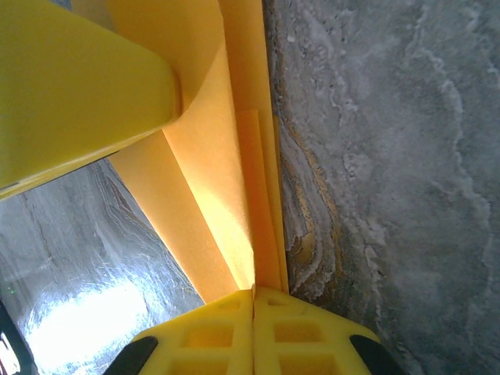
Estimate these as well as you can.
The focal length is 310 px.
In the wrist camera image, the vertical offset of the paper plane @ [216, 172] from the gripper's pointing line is 0.04 m up.
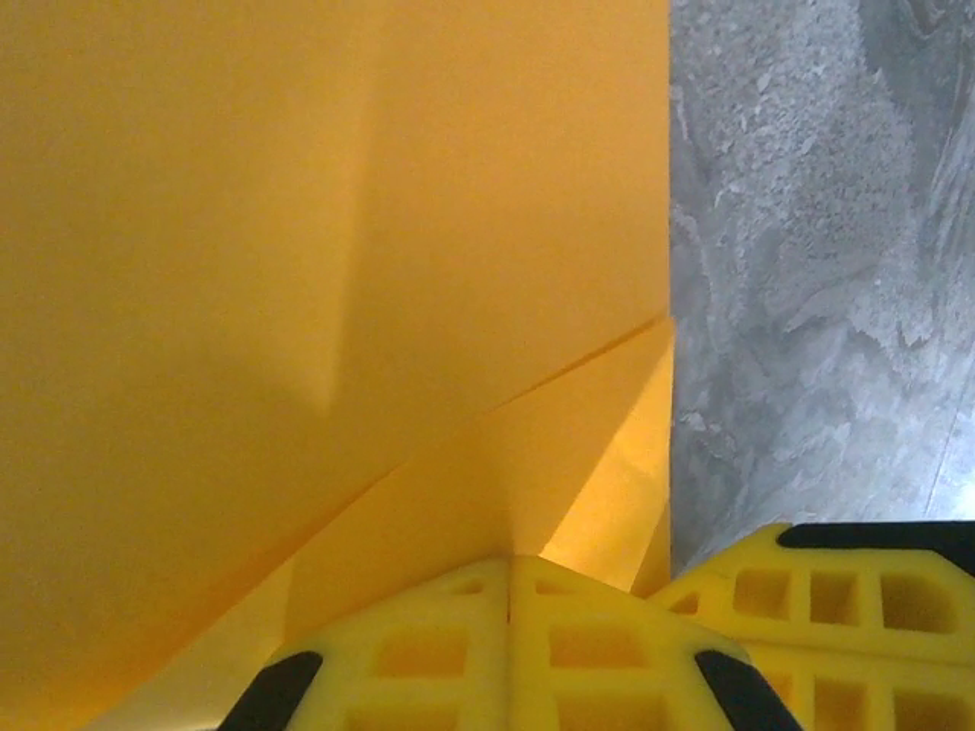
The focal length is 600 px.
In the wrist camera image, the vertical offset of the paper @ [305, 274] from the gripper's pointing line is 0.05 m up.
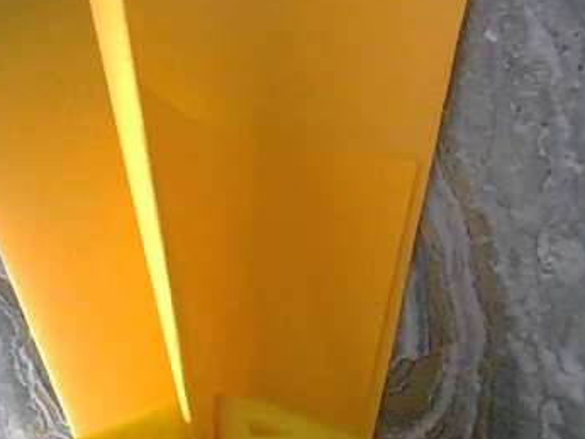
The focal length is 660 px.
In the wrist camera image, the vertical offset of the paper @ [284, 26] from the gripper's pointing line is 0.05 m up.
